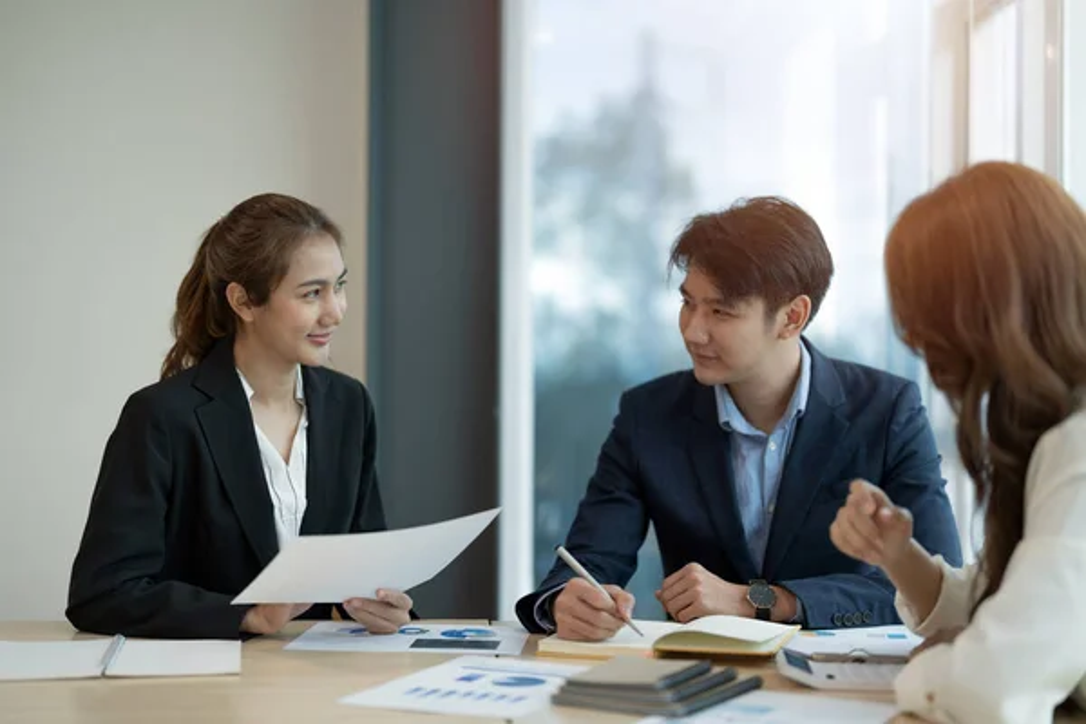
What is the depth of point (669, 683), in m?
2.47
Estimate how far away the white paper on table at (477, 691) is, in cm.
255.8
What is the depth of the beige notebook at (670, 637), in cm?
270.6
